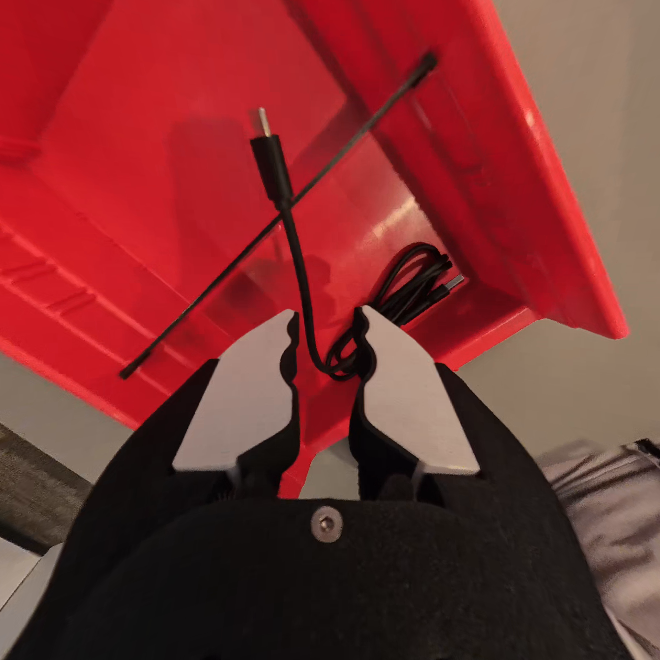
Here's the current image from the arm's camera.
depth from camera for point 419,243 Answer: 20.0 cm
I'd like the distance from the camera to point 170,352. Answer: 18.4 cm
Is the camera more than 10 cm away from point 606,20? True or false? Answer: true
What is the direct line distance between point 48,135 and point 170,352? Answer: 15.1 cm
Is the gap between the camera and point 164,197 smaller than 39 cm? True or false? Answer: true
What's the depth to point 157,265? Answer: 20.7 cm
